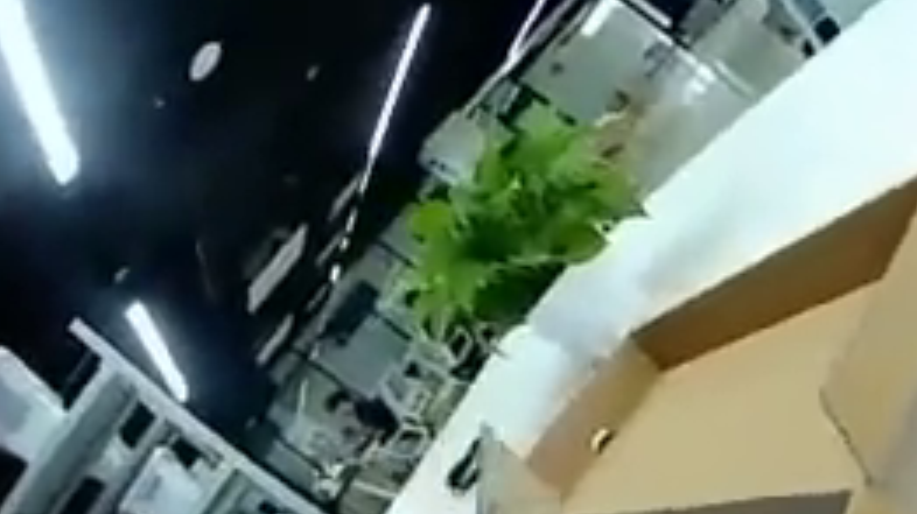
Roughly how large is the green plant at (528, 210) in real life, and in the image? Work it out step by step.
Physical span ~ 33.3 cm
Edge pixels: (418, 309), (601, 146)
Span in pixels = sqrt((601 - 418)**2 + (309 - 146)**2) = 245 px
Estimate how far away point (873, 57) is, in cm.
78.9
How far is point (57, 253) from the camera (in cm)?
305.5
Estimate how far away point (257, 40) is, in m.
3.46
